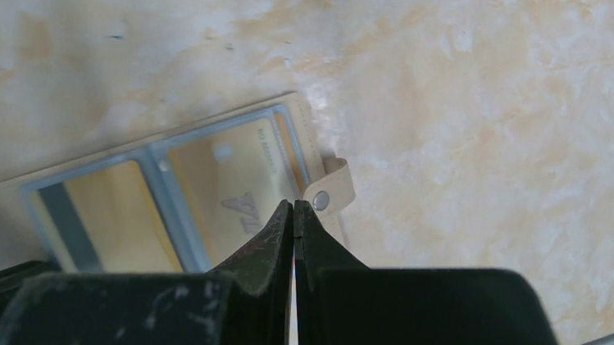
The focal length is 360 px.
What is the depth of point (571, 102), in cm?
23.0
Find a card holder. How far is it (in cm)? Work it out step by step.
Location: (149, 207)
Endpoints: (30, 254), (342, 159)
Apparent span = √((342 − 30)² + (254 − 159)²) = 326 px
Actual span ≈ 17.0 cm
Distance = focal length × actual span ÷ apparent span = 360 × 17.0 ÷ 326 = 18.8 cm
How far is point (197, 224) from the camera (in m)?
0.193
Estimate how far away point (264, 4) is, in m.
0.179
